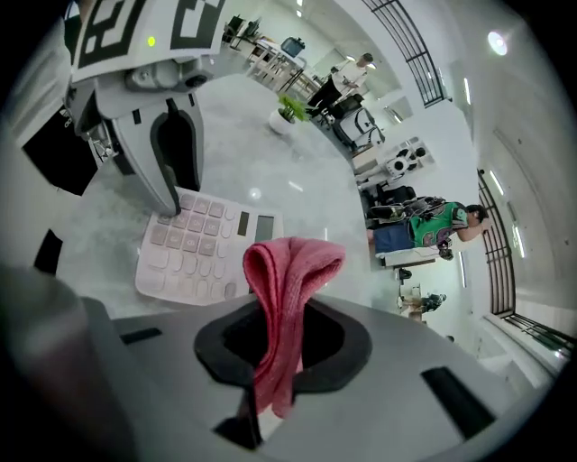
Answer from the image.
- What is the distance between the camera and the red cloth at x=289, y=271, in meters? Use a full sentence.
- The z-distance from the camera to the red cloth at x=289, y=271 is 0.080 meters.
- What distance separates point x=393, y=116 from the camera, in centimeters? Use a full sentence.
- In this image, the depth of point x=393, y=116 is roughly 328.4 centimeters.
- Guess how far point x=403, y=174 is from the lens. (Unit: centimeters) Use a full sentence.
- The camera sees point x=403, y=174 at a depth of 248.1 centimeters.
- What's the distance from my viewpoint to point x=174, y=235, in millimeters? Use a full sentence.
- The camera is separated from point x=174, y=235 by 114 millimeters.
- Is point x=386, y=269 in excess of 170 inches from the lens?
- No.
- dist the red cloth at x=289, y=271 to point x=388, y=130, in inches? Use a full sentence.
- As the crow flies, the red cloth at x=289, y=271 to point x=388, y=130 is 187.9 inches.
